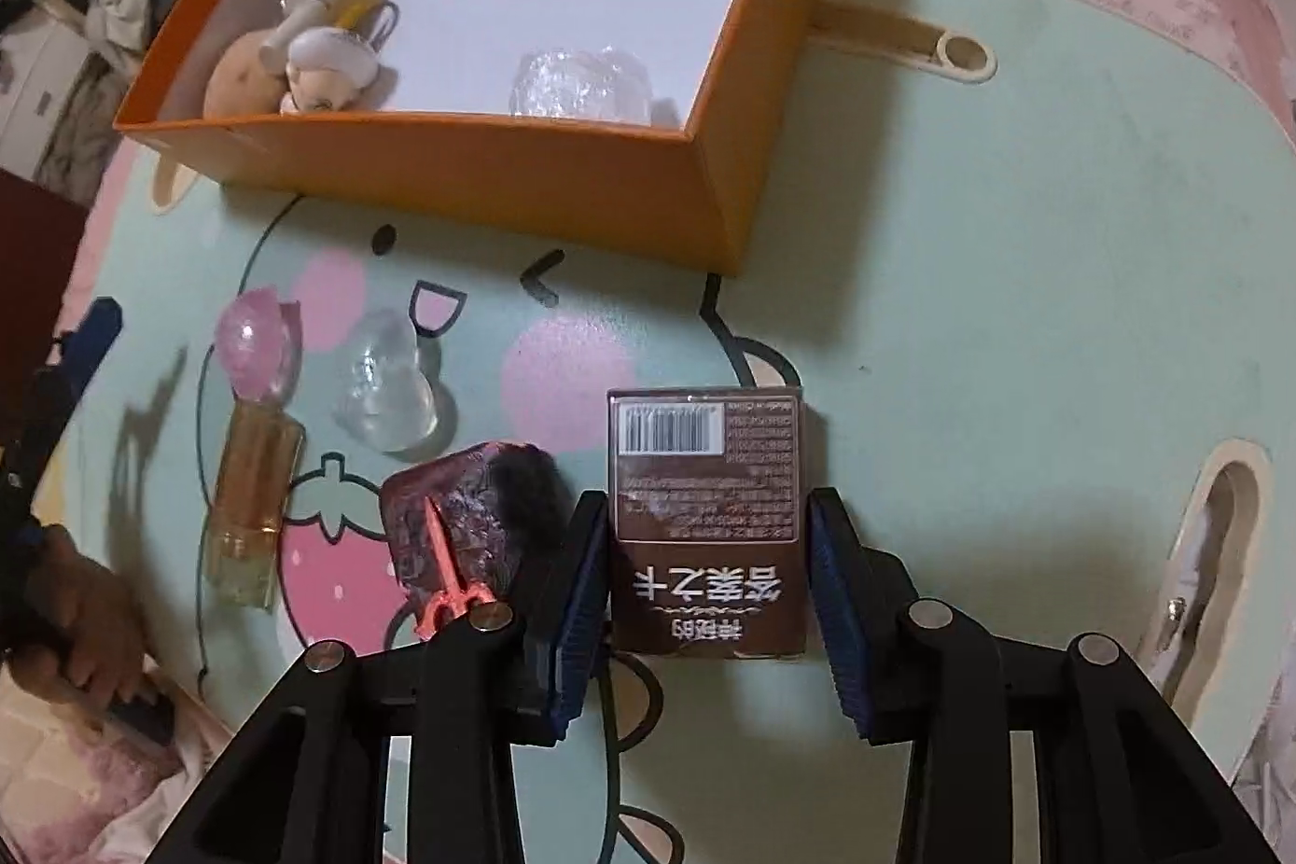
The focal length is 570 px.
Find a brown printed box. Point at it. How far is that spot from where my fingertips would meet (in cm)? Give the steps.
Where the fingertips would meet: at (712, 515), depth ≈ 12.9 cm
Brown printed box: at (706, 466), depth ≈ 10.2 cm
Ahead = object depth - fingertip depth = 10.2 - 12.9 = -2.7 cm
Right of the fingertips ≈ -0.1 cm
Down from the fingertips ≈ -1.7 cm
Straight-line distance = √(ahead² + right² + down²) = √((-2.7)² + (-0.1)² + (-1.7)²) = 3.2 cm
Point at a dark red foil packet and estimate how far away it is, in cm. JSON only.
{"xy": [499, 496], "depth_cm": 11.0}
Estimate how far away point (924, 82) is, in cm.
13.7
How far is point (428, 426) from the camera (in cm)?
13.4
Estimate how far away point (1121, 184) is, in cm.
12.4
